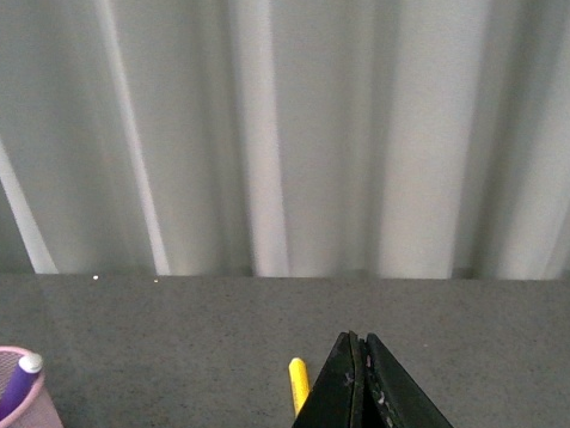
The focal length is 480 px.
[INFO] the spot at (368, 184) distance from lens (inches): 22.9
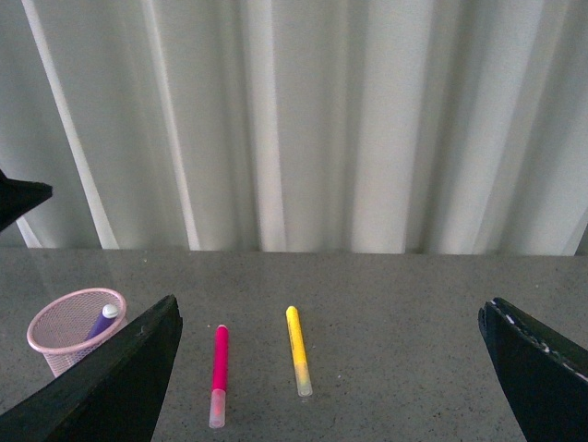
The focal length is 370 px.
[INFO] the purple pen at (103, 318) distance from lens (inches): 14.6
